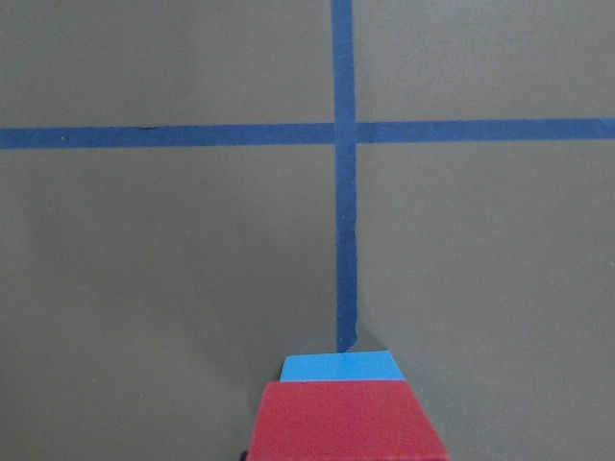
(1) Looking at this photo, would you say the blue block at column 340, row 365 is nearer to the camera than the red block at column 348, row 421? True or false?
Solution: False
(2) Tell me the distance between the camera and the spot at pixel column 534, row 249. In inches, please. Reply in plain English.
Solution: About 8.3 inches.
(3) does the camera sit more than 4 inches from the spot at pixel column 307, row 226
True or false?
Solution: True
(4) What distance separates the spot at pixel column 483, row 259 from the camera? In inches, please. Reply in plain English.
Solution: The depth is 8.4 inches.
(5) What's the depth to the spot at pixel column 97, row 310? In inches, please. Reply in plain English.
Solution: Its depth is about 8.5 inches.
(6) Could you estimate how far the spot at pixel column 453, row 292 is from the camera? In inches, please. Reply in plain English.
Solution: Around 8.4 inches.
(7) Please report the distance between the lens and the spot at pixel column 585, row 117. In inches, please. Reply in plain English.
Solution: Roughly 8.3 inches.
(8) What depth would a depth sensor at the camera report for the spot at pixel column 93, row 119? In inches, please. Reply in plain English.
Solution: The depth is 8.4 inches.
